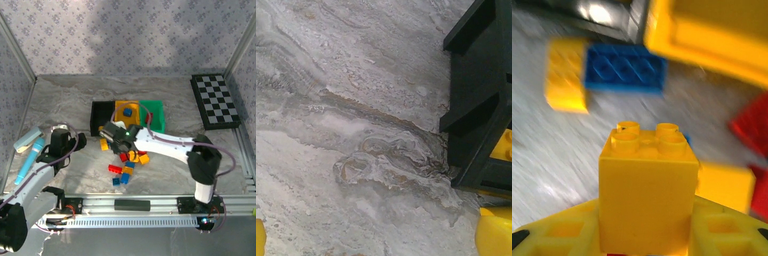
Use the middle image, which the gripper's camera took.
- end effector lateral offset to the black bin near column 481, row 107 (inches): right: 3
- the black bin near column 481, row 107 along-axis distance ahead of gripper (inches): 3
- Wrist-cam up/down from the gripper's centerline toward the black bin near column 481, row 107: up
